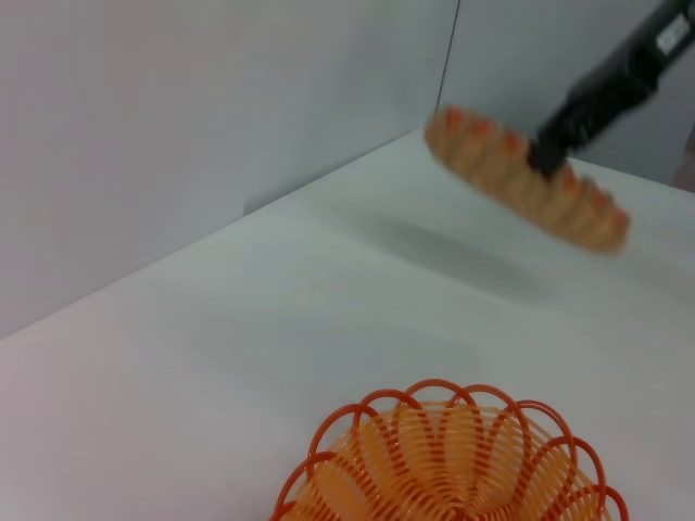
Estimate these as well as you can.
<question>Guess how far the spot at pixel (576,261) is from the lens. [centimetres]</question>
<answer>56.8 cm</answer>
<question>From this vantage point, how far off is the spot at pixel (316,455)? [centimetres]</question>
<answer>28.2 cm</answer>
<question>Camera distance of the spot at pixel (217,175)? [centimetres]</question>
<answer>52.1 cm</answer>
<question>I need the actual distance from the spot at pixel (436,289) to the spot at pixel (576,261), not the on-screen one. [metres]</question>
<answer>0.145 m</answer>
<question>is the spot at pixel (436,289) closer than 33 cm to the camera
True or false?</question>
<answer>false</answer>
